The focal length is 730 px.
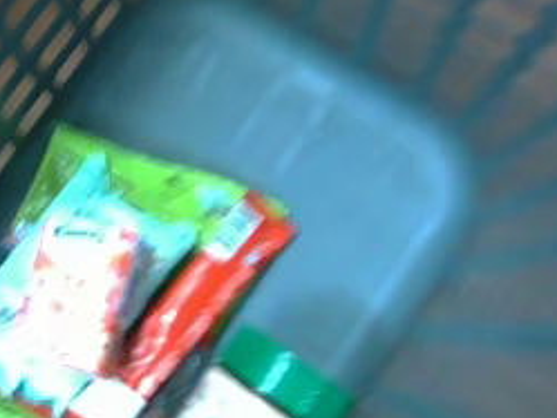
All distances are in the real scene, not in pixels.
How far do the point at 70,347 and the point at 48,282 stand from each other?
3.1 centimetres

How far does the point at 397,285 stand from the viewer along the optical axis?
0.390m

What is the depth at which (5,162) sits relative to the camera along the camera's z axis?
352 mm

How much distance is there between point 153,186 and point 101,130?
4.5 cm

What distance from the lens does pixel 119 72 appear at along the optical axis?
1.253 ft

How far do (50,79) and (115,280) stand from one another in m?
0.109

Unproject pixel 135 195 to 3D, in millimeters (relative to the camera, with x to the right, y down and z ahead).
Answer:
(-75, -7, 371)

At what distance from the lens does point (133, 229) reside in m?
0.315

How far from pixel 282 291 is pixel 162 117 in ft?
0.372

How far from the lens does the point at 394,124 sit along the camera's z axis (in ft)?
1.303

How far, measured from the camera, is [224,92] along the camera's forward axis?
39.6cm

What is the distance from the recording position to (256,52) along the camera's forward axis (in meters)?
0.399

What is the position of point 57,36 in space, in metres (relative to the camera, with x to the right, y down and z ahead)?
(-0.103, -0.080, 0.327)

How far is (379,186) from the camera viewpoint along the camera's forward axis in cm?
39.6

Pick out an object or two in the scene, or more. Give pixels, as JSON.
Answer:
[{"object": "basket", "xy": [517, 61]}]
